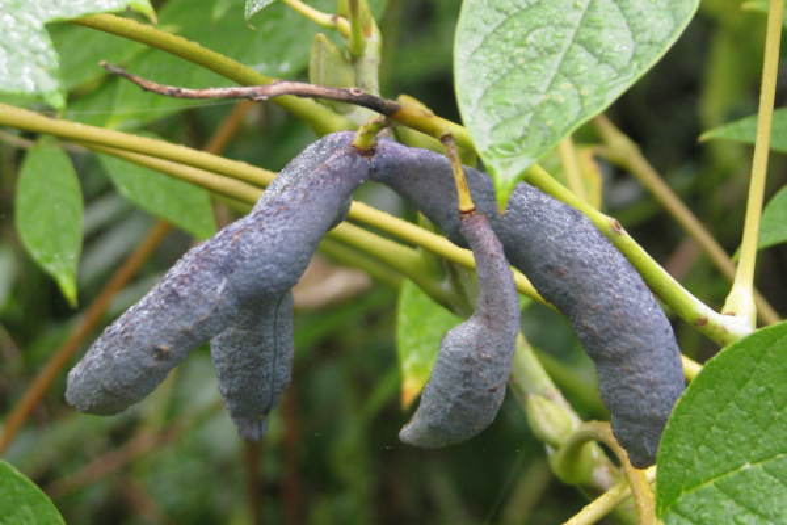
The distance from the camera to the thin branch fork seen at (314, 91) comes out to 12 inches.
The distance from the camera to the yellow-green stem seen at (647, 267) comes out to 13 inches.
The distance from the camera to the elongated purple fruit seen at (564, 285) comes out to 12 inches.
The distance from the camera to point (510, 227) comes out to 12 inches.
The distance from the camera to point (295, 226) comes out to 11 inches.
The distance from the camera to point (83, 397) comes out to 11 inches.
